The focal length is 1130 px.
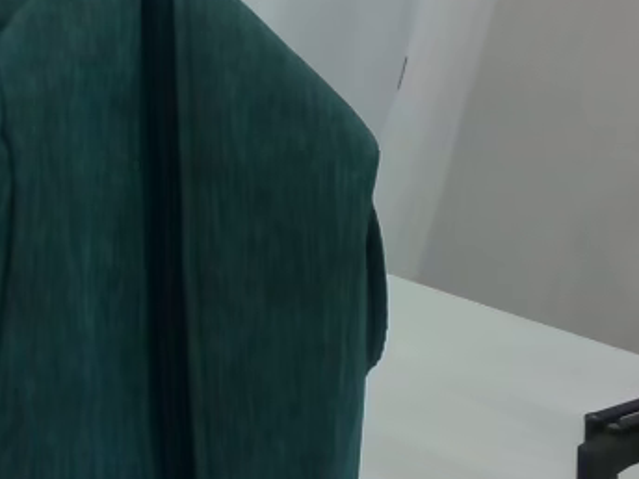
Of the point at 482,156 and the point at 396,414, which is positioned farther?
the point at 482,156

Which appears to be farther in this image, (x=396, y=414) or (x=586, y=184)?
(x=586, y=184)

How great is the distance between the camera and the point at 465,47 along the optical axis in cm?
148.2

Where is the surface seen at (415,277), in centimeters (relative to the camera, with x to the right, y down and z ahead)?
(13.4, 5.4, 159.9)

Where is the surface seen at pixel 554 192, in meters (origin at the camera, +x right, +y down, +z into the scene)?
(0.310, -0.062, 1.535)

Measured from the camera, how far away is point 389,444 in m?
0.528

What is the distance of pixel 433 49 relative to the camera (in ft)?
4.533

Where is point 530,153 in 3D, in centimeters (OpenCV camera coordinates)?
(27.8, -11.4, 153.5)

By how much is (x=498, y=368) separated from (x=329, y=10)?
0.502 metres

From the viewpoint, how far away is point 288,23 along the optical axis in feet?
3.362

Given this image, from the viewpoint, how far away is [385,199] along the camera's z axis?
1411mm

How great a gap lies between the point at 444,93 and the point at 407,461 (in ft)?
3.313

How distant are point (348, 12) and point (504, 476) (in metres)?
0.694

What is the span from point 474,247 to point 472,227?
2.9cm

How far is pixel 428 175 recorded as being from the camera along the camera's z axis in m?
1.526

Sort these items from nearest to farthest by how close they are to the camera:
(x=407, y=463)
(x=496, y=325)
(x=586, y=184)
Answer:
1. (x=407, y=463)
2. (x=496, y=325)
3. (x=586, y=184)

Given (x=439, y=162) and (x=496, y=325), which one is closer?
(x=496, y=325)

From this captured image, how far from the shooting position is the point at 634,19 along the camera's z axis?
1477mm

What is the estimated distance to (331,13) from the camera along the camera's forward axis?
109.7 centimetres

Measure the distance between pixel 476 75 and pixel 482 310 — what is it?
0.769m

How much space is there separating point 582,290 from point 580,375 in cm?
84.7

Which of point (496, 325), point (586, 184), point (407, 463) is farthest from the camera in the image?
point (586, 184)

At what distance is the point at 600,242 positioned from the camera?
5.020 feet
